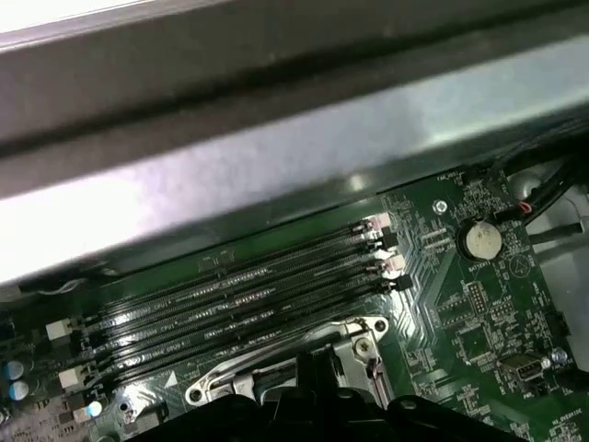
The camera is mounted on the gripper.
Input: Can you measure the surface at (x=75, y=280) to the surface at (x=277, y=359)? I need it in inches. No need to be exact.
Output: Around 4 inches
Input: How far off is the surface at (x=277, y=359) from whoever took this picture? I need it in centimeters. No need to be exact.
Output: Around 17 centimeters
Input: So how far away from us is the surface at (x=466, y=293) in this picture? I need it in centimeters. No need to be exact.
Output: Around 19 centimeters
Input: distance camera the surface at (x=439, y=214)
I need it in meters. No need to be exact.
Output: Around 0.19 meters
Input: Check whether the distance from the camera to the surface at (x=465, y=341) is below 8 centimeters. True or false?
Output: False
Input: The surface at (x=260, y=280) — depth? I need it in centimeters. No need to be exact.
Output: Around 18 centimeters
